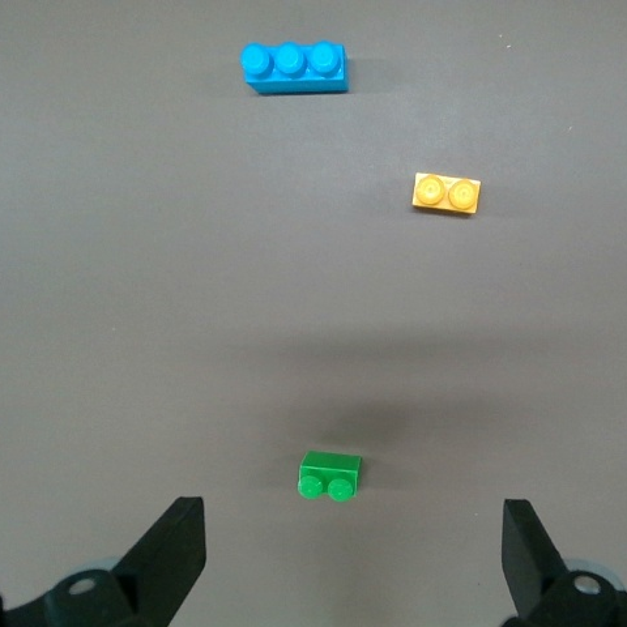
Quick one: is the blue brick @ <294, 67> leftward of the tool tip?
yes
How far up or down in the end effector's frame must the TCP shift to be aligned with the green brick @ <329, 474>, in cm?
13.9 cm down
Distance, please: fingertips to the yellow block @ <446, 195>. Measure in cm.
37.2 cm
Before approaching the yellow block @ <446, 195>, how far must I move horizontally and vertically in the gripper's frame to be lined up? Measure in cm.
6.5 cm to the right / 15.2 cm up
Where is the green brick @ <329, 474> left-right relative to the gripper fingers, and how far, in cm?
5.3 cm to the left
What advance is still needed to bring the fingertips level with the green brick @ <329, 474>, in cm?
37.1 cm
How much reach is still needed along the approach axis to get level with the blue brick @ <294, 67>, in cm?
32.2 cm
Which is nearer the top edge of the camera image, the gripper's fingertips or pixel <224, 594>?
the gripper's fingertips
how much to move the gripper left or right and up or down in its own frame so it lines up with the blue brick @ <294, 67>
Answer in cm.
7.6 cm to the left / 26.6 cm up
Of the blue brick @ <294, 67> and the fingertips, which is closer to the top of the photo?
the blue brick @ <294, 67>
